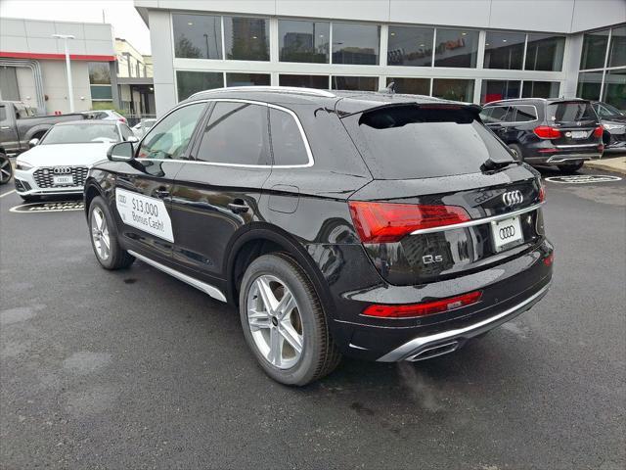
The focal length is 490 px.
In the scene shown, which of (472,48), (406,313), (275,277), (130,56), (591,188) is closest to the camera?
(406,313)

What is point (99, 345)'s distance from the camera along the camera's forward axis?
11.7 ft

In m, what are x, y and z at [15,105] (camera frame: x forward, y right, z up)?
(15.76, -9.56, 4.16)

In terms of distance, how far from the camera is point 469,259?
256cm

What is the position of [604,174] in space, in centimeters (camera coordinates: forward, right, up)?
(1209, 720, 148)

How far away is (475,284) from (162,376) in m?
2.01

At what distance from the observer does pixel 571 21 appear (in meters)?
20.4

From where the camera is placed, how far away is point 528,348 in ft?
11.4

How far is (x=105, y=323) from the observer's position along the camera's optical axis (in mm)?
3936

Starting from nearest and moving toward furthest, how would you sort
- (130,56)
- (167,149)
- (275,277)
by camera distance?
(275,277) < (167,149) < (130,56)

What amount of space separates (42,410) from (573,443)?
288 cm

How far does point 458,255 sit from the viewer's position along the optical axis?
8.26 ft

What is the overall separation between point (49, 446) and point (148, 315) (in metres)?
1.64

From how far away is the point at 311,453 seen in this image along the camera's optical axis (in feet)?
8.01

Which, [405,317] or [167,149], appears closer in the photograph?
[405,317]

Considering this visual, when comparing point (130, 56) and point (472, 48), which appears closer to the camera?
point (472, 48)

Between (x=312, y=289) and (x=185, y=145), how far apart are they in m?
1.75

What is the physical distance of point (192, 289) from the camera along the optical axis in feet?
15.4

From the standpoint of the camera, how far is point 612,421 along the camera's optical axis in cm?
266

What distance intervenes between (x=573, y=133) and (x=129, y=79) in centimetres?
3326

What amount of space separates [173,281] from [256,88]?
2.30 metres

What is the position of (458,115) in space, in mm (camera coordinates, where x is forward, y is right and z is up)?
(3145, 931, 768)

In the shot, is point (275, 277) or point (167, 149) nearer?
point (275, 277)
